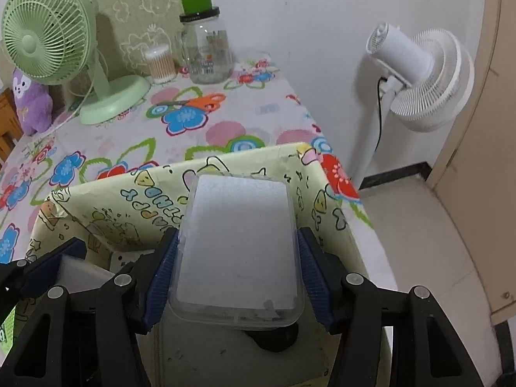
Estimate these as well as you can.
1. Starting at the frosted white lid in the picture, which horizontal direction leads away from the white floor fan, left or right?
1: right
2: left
2
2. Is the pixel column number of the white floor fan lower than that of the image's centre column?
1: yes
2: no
2
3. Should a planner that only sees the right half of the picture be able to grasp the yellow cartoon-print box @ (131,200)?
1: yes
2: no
2
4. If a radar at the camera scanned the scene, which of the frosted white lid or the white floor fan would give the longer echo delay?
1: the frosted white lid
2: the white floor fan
2
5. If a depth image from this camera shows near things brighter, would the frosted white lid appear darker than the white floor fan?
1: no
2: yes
1
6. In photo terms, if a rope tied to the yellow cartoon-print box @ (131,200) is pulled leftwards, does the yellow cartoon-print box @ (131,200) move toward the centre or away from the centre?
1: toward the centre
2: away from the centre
2
